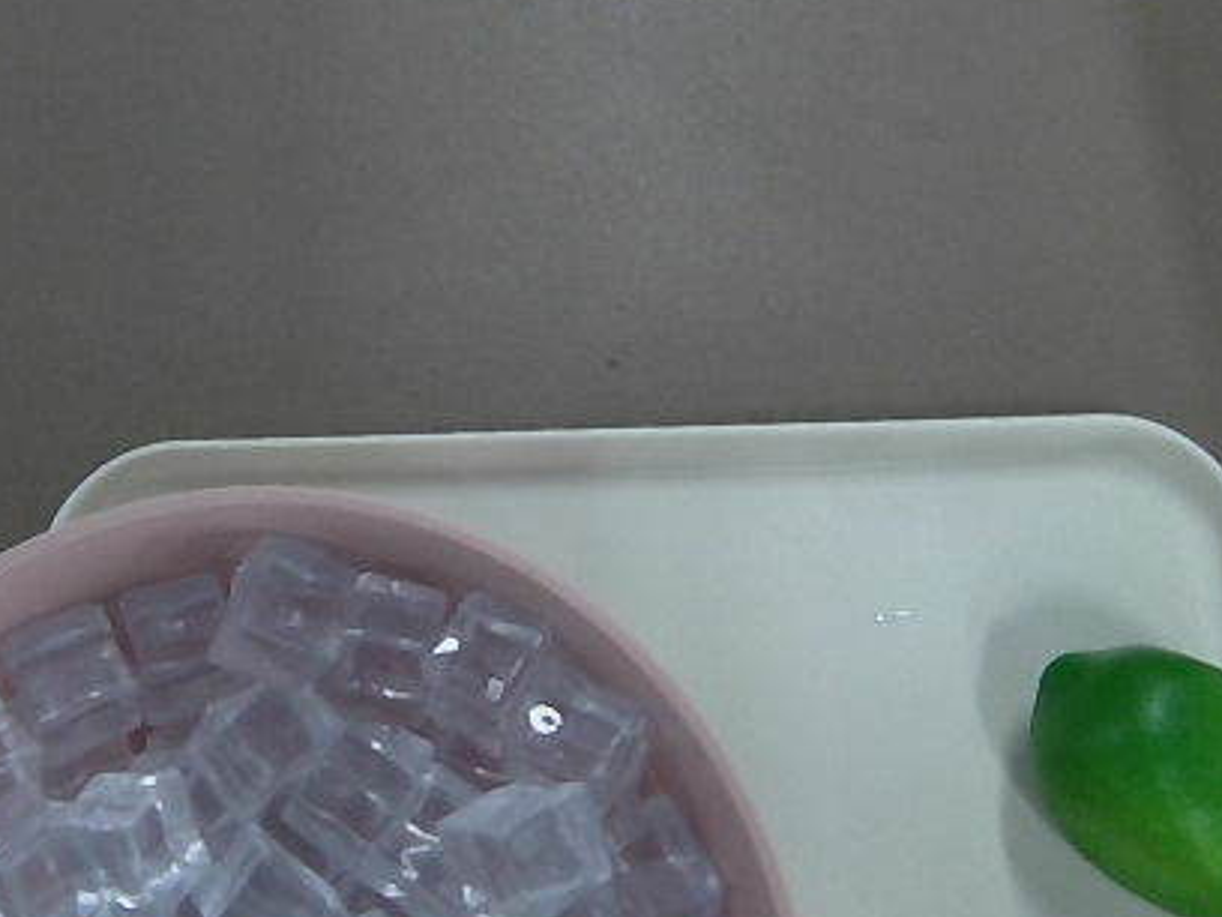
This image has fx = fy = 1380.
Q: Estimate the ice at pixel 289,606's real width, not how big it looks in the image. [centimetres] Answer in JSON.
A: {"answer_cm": 2.4}
